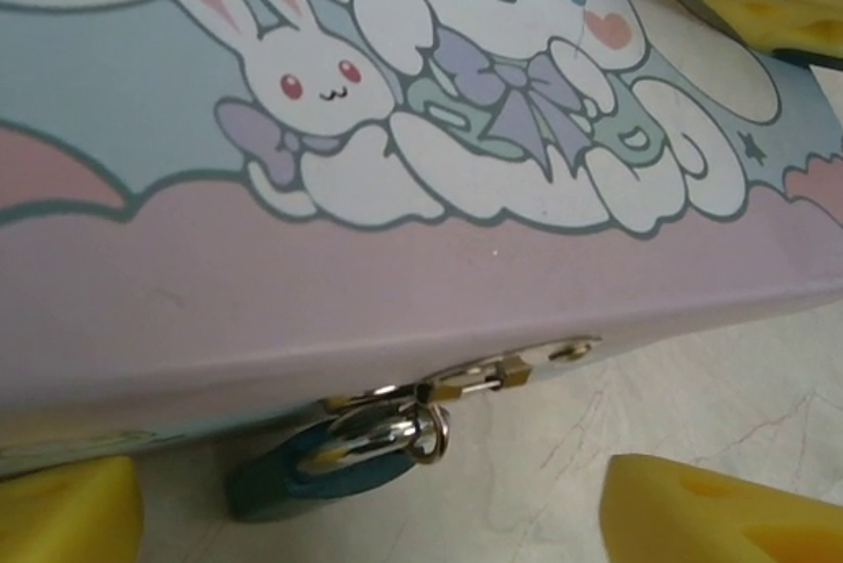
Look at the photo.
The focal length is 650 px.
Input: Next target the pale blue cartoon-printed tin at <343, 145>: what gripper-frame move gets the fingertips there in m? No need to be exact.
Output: Getting the fingertips onto the pale blue cartoon-printed tin at <343, 145> requires moving 0.00 metres left, 0.06 metres up and 0.01 metres back.
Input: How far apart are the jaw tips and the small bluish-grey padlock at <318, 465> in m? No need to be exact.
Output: From the fingertips, the distance to the small bluish-grey padlock at <318, 465> comes to 0.01 metres.
